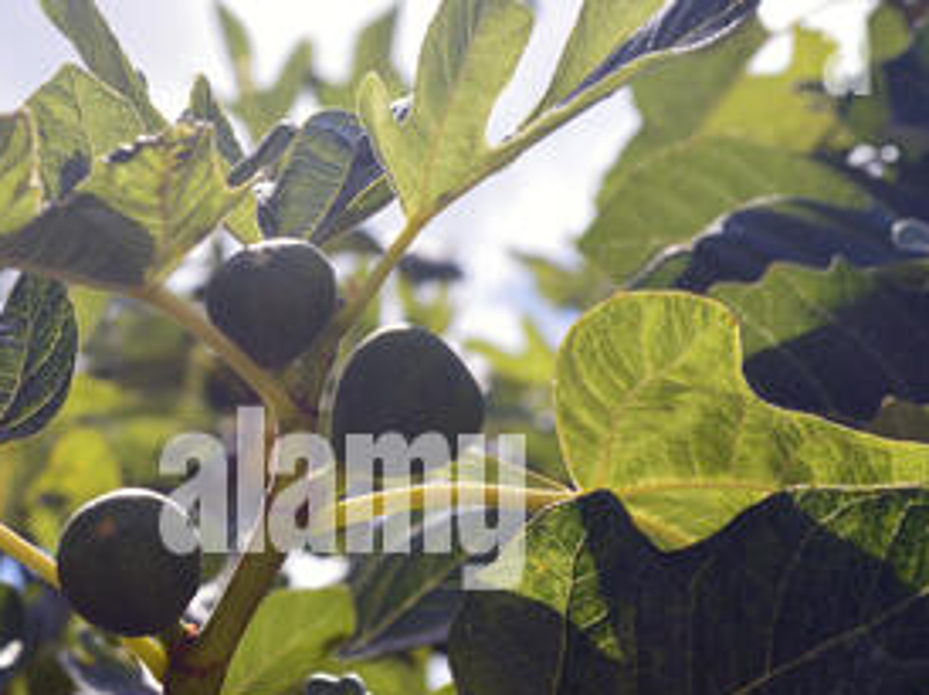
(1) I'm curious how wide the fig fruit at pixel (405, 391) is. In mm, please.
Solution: 38
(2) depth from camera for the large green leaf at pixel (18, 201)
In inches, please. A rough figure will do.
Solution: 21
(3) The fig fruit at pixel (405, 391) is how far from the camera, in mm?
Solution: 578
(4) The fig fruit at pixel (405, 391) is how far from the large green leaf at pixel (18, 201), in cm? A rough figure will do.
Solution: 11
